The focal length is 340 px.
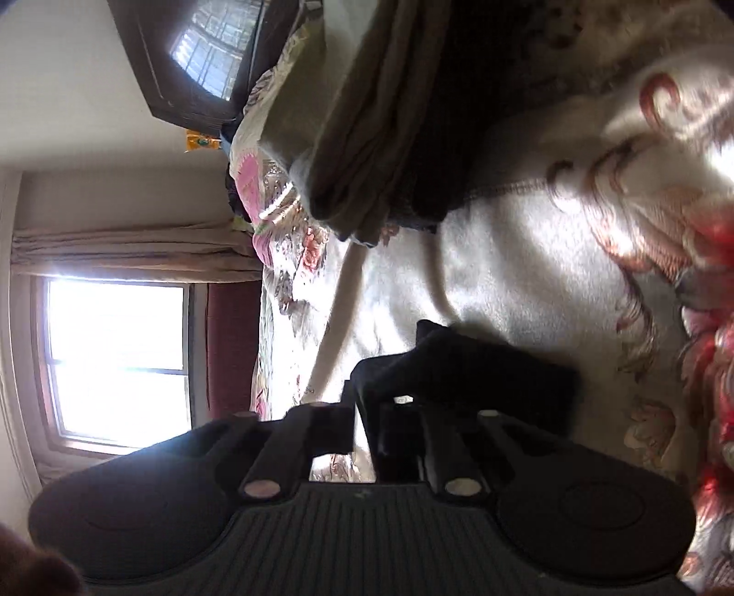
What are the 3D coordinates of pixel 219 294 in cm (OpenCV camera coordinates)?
(-92.8, -8.6, 208.5)

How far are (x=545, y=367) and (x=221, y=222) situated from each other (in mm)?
2309

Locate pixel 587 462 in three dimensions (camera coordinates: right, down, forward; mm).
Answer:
(48, 33, 55)

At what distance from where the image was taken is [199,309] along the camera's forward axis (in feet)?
7.16

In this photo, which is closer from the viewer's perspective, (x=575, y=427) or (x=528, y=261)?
(x=575, y=427)

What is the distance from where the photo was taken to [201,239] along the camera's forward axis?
2.00 metres

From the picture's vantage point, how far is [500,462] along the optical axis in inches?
2.55

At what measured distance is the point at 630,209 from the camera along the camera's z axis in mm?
84

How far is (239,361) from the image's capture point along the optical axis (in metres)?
2.13

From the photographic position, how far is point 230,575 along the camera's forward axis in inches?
1.34

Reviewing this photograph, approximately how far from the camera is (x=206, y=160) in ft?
6.42

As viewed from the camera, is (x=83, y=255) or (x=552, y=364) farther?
(x=83, y=255)

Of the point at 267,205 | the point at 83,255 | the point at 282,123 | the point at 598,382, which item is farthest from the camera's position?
the point at 83,255

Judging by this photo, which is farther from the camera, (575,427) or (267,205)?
(267,205)

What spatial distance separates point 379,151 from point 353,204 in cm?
3.3

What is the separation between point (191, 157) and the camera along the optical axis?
188.5cm

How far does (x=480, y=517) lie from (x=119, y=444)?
2.98 meters

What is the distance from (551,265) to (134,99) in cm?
210.9

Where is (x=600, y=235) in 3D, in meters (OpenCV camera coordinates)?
(0.086, -0.026, 0.100)

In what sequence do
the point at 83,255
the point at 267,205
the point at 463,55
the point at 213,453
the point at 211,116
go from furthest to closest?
the point at 83,255 > the point at 211,116 > the point at 267,205 > the point at 463,55 > the point at 213,453

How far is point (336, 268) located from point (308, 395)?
0.22m

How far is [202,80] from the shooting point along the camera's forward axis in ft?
3.44

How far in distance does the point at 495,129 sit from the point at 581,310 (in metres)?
0.11
